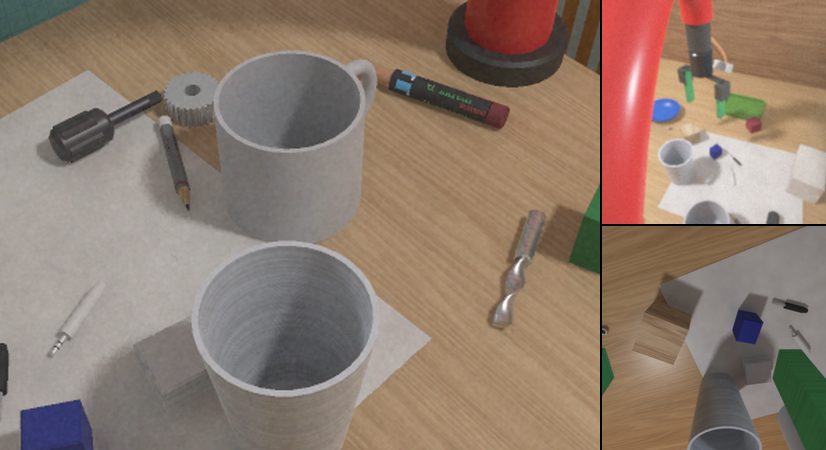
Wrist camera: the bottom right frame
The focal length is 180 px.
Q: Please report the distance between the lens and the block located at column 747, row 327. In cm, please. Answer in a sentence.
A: It's about 21.7 cm away.
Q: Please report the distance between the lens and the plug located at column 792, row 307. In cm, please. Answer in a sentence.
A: It's about 23.7 cm away.
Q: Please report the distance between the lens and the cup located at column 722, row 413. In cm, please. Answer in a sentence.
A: It's about 20.5 cm away.
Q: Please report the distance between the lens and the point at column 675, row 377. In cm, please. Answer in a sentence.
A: It's about 29.2 cm away.
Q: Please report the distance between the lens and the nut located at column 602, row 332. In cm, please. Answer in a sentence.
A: It's about 24.7 cm away.
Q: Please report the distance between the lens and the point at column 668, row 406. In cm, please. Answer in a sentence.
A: It's about 32.0 cm away.
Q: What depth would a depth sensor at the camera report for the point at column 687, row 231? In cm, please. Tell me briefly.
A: Somewhere near 20.1 cm.
